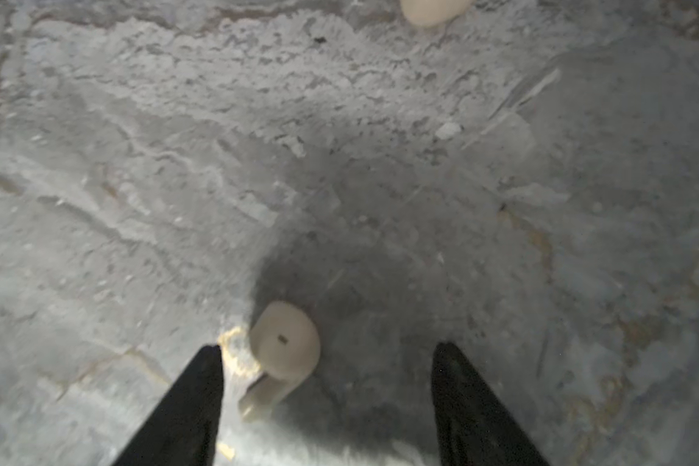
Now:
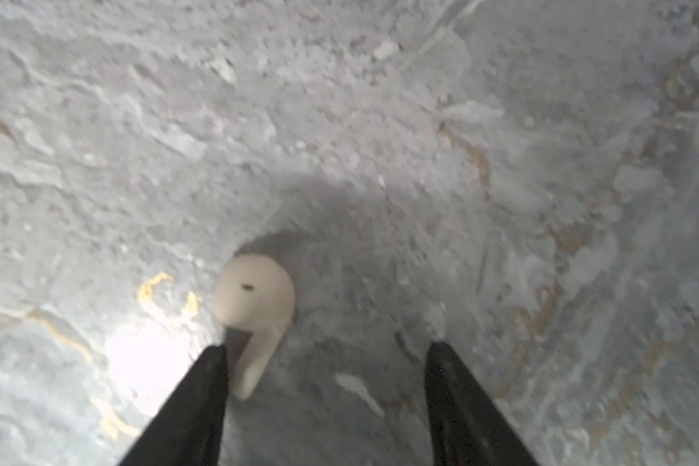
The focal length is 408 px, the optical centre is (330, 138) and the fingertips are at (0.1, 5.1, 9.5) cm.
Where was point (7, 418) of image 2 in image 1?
[108, 438]
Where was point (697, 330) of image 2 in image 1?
out of view
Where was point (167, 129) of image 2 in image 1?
[244, 198]
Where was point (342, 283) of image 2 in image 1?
[400, 352]
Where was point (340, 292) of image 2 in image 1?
[397, 361]
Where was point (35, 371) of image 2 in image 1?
[130, 401]
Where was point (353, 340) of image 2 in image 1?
[410, 409]
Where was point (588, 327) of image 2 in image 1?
[660, 426]
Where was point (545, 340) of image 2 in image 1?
[610, 433]
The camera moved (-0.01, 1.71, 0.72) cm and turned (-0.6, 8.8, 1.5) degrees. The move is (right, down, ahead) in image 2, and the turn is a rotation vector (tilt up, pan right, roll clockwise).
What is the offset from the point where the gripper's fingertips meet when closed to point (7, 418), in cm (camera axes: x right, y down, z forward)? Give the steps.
Match in image 1: (108, 438)
Lens distortion: small, but non-square pixels can throw off triangulation
Depth by eye ≈ 9.7 cm
Right of the camera ≈ -7.7 cm
Down from the camera ≈ 6.2 cm
Offset = (right, down, depth) - fingertips = (-7.7, 6.2, 9.7) - (0.1, 5.1, 9.5) = (-7.8, 1.1, 0.2) cm
Between the fingers? no
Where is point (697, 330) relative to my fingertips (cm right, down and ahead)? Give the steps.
Match in image 1: out of view, so can't triangulate
Depth by eye ≈ 10.1 cm
Right of the camera ≈ 9.1 cm
Down from the camera ≈ 4.5 cm
Offset = (right, down, depth) - fingertips = (9.1, 4.5, 10.1) - (0.1, 5.1, 9.5) = (9.0, -0.6, 0.6) cm
Between the fingers? no
